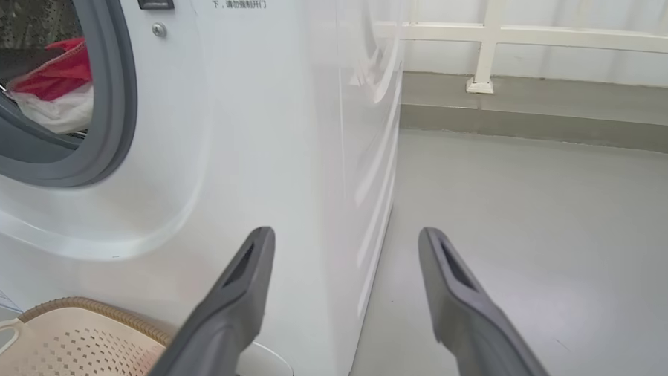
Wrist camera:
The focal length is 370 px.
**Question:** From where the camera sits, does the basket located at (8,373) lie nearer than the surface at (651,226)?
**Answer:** Yes.

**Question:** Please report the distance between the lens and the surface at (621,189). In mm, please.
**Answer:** Around 740 mm.

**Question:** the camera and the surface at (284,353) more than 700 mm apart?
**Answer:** No.

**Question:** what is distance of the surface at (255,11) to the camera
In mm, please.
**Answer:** Estimated at 168 mm.

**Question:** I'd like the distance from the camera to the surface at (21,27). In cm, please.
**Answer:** Estimated at 49.7 cm.

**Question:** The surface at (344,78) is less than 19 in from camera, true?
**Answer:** Yes.

